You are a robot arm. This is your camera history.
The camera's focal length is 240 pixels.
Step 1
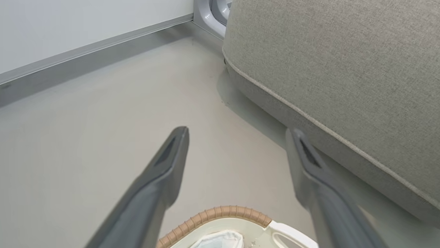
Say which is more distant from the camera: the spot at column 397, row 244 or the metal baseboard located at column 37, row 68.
metal baseboard located at column 37, row 68
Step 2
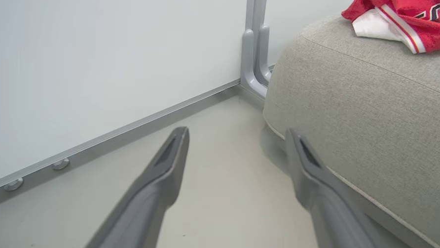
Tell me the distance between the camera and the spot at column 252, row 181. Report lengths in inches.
23.0
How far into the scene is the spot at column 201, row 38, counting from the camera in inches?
24.5
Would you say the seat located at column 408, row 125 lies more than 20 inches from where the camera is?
no
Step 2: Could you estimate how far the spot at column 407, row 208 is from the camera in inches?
14.7
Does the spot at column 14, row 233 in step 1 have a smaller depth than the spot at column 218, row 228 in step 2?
yes
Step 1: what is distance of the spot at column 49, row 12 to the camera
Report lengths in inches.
16.3
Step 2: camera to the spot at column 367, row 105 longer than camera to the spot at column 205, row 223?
no
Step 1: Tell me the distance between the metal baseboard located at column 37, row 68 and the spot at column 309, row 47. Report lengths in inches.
19.1
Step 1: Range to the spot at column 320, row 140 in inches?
16.4
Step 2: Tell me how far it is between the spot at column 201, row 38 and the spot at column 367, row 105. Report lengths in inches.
16.7
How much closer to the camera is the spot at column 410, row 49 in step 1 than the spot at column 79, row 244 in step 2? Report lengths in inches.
8.2
